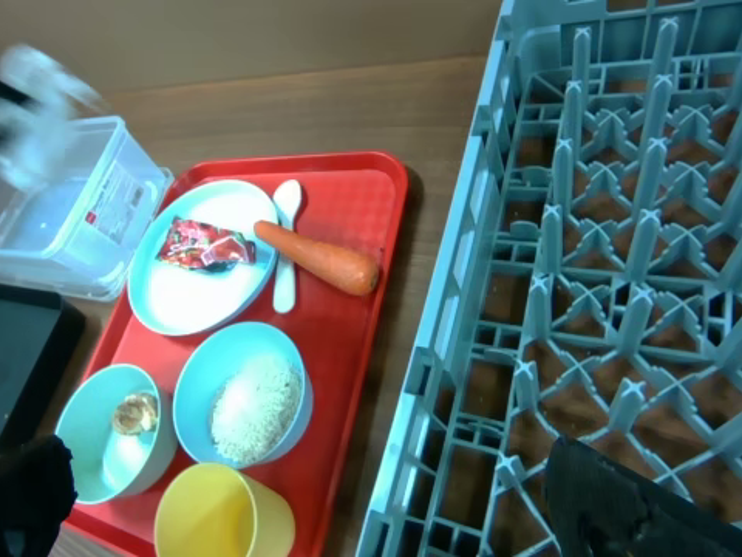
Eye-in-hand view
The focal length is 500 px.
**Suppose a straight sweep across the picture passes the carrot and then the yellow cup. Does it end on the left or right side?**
left

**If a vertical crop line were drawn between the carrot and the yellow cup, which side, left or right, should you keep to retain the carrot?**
right

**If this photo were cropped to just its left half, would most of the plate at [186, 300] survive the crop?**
yes

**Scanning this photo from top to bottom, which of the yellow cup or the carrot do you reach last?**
the yellow cup

